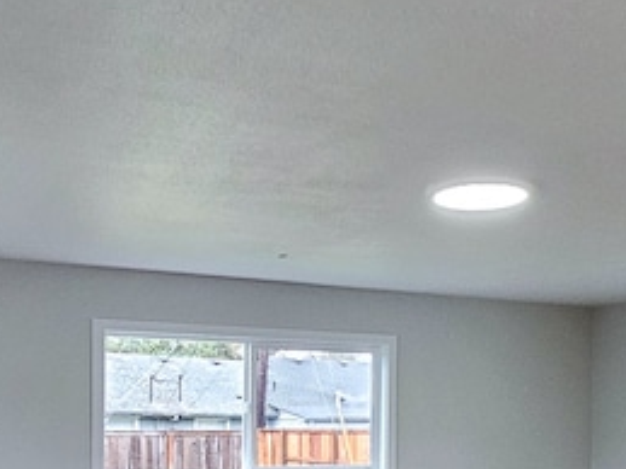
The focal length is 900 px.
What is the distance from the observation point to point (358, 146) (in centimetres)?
277

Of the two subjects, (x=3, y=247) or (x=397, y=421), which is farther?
(x=397, y=421)

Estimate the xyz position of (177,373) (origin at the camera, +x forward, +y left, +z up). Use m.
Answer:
(5.37, 0.81, -0.84)

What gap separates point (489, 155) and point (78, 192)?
60.7 inches

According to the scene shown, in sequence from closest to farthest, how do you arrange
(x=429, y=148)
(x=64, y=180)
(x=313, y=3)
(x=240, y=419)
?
(x=313, y=3), (x=429, y=148), (x=64, y=180), (x=240, y=419)

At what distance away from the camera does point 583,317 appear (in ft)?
21.6

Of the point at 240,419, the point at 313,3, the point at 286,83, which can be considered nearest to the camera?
the point at 313,3

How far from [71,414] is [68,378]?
20 centimetres

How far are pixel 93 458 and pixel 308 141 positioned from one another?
2.99 m

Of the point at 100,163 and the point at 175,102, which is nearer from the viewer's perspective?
the point at 175,102

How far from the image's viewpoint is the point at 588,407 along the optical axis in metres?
6.49

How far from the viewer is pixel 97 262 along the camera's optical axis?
198 inches

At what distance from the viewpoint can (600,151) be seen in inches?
107

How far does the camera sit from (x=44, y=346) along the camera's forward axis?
4998 millimetres

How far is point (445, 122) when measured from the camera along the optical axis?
2.50 meters

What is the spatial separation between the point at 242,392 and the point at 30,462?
131 cm

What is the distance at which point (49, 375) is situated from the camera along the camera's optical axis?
4982 millimetres

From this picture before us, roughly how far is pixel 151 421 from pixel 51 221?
1.73m

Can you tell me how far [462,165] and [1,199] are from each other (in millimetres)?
1809

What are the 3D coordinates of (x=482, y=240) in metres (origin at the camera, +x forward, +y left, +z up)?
(4.13, -0.78, -0.03)

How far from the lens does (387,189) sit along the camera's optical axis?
3.27 meters

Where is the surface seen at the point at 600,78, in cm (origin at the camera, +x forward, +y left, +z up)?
(215, -68, 36)

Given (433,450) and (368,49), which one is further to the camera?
(433,450)
